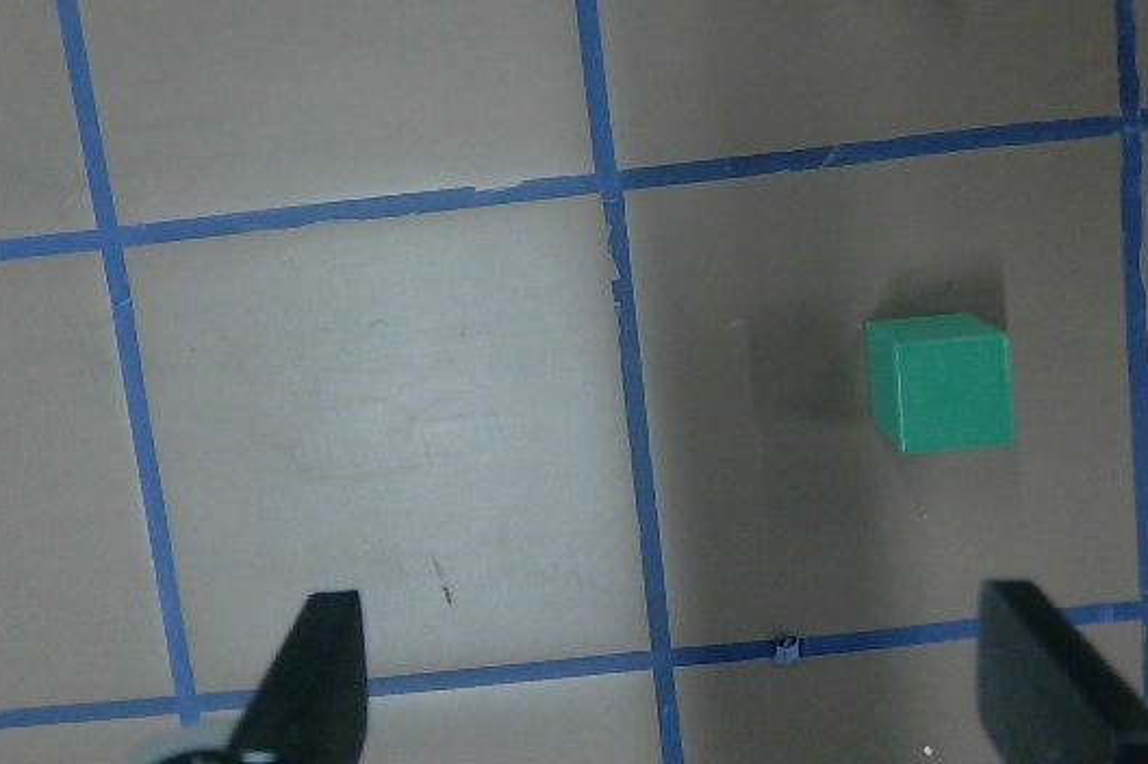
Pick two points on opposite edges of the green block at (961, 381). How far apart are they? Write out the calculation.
True size ≈ 6.0 cm
Endpoints: (872, 388), (1010, 378)
Size in the image = √((1010 - 872)² + (388 - 378)²) = 138 px
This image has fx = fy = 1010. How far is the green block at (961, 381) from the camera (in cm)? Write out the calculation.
Distance from the camera = focal length · true size / size in the image = 1010 · 6.0 / 138 = 43.9 cm
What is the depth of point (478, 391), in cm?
48.1
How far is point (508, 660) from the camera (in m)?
0.498
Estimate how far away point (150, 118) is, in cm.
46.7
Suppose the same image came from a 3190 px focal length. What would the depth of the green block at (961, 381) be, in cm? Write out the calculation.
Distance from the camera = focal length · true size / size in the image = 3190 · 6.0 / 138 = 138.7 cm
